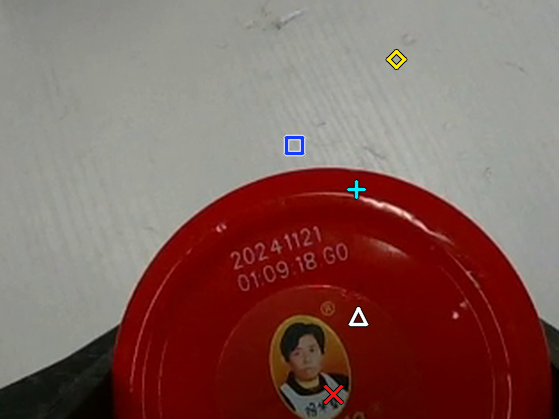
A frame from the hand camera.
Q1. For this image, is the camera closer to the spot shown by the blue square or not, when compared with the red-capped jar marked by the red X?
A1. Nope

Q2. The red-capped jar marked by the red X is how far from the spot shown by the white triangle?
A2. 1.2 cm

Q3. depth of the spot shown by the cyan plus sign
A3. 10.4 cm

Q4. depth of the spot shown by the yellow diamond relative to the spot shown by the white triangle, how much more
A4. 14.5 cm

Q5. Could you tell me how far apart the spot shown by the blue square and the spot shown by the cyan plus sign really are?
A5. 14.4 cm

